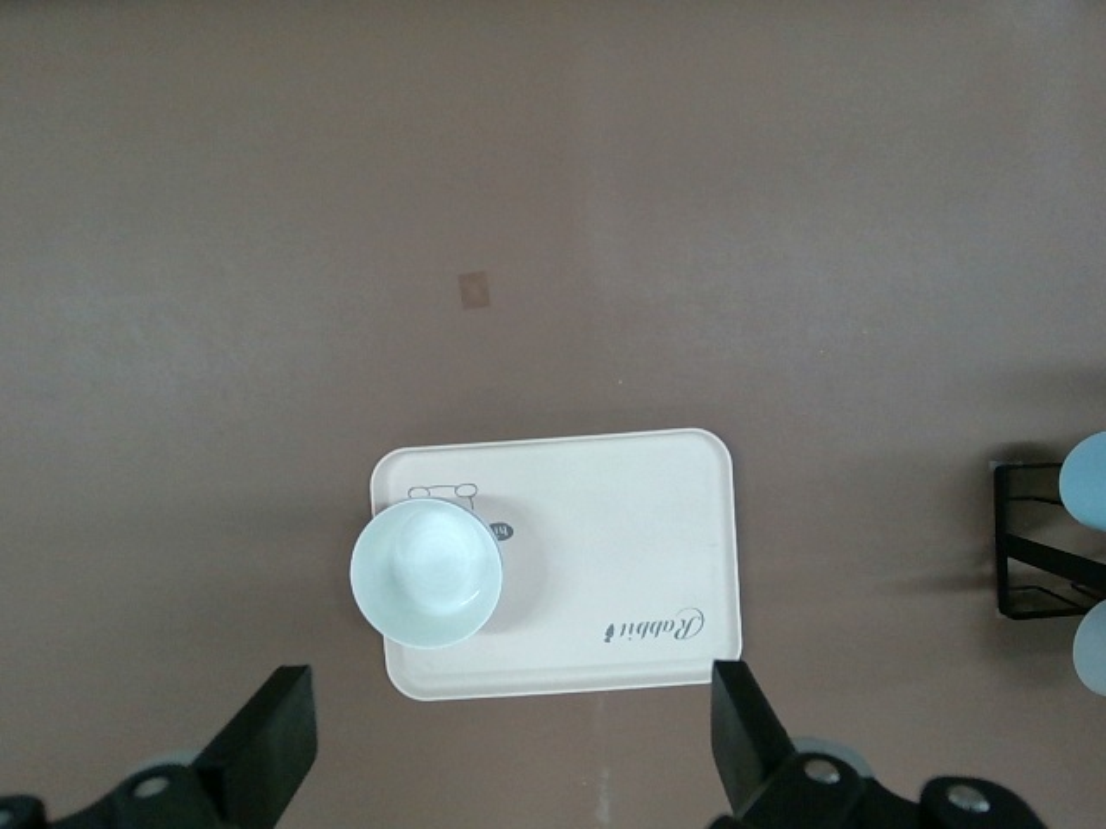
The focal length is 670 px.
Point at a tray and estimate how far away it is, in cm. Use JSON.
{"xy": [612, 525], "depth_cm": 57.4}
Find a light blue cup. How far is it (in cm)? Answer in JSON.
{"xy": [427, 565], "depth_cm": 56.3}
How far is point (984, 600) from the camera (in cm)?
57.2
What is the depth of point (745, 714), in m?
0.124
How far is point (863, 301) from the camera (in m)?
0.561
